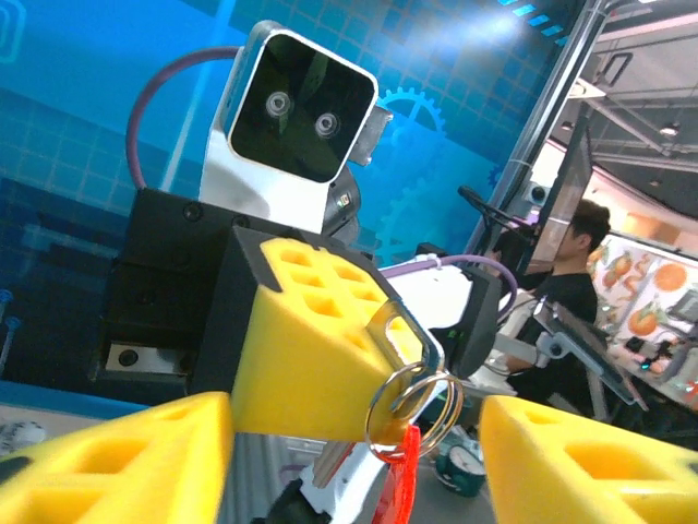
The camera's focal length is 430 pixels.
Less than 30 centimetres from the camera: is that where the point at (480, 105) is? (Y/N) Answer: N.
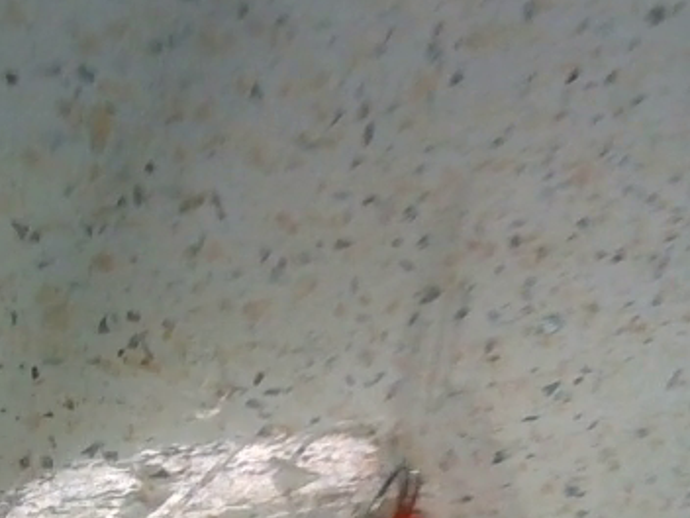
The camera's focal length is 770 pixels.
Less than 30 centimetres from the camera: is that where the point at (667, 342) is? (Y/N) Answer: Y.
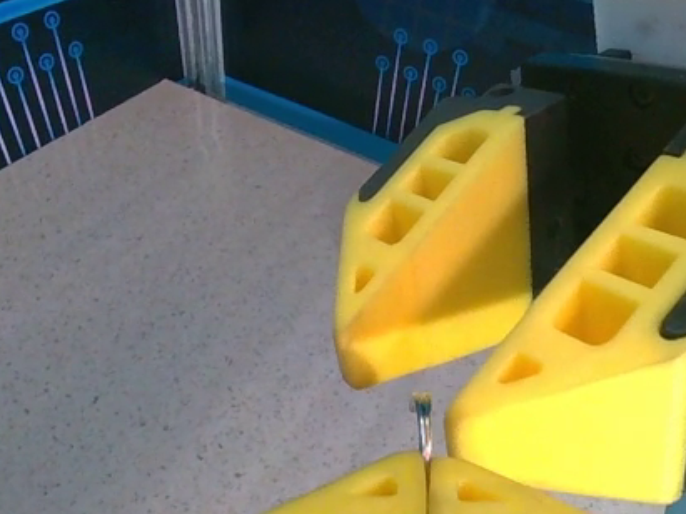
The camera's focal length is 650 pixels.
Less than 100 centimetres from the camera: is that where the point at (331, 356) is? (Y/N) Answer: Y.
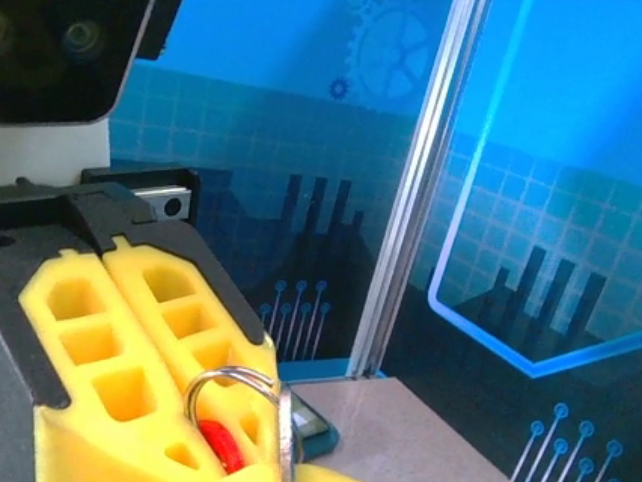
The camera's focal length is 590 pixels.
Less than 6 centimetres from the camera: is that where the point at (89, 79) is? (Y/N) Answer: N.
